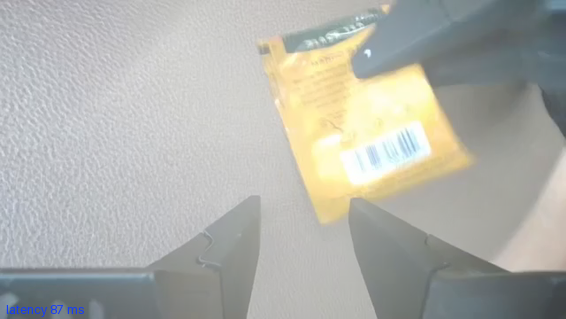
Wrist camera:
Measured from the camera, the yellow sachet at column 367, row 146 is 10.8 cm away.
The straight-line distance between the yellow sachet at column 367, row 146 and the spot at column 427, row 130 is 2.3 cm.
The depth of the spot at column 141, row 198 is 10.1 cm.
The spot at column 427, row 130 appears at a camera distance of 10.6 cm.
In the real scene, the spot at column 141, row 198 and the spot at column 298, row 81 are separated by 7.2 cm, point to point.
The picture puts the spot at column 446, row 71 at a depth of 11.2 cm.
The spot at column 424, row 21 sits 8.9 cm from the camera.
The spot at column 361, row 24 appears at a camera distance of 10.8 cm.
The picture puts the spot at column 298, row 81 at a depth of 11.0 cm.
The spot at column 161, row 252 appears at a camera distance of 10.3 cm.
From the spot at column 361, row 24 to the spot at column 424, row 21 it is 2.6 cm.
